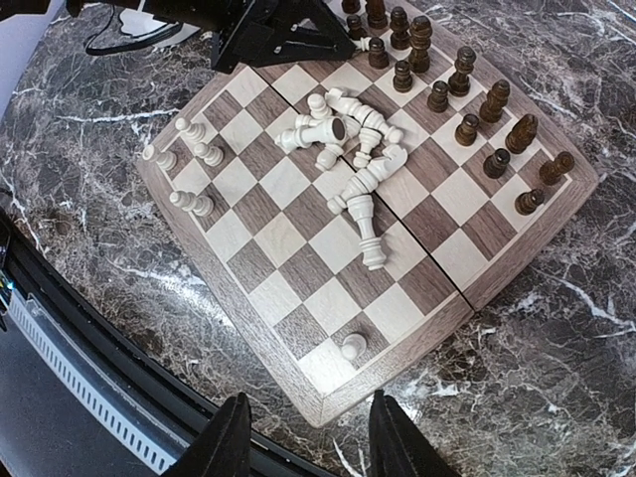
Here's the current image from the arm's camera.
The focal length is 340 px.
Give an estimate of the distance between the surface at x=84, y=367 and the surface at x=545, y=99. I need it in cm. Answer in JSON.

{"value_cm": 54.3}

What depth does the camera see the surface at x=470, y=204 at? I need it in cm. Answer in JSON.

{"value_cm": 21.3}

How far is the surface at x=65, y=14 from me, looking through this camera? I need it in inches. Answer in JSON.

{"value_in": 17.6}

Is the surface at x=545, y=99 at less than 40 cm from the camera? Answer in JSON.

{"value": true}

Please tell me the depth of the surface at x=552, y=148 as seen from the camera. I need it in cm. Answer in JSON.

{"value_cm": 20.0}

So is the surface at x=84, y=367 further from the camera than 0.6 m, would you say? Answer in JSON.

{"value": false}

